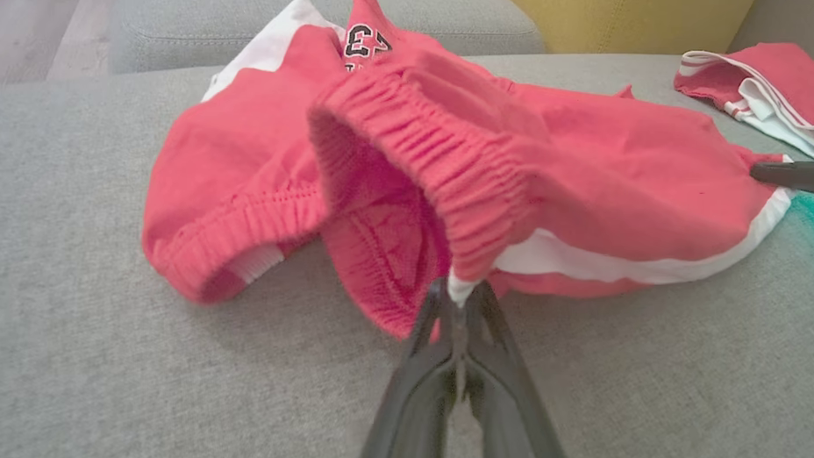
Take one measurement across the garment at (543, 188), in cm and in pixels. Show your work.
Real span ≈ 29.9 cm
Edges: (173, 125), (771, 228)
Span in pixels = √((771 − 173)² + (228 − 125)²) = 607 px
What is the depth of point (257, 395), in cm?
13.7
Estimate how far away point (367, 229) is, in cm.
13.6
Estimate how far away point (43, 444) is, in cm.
11.7
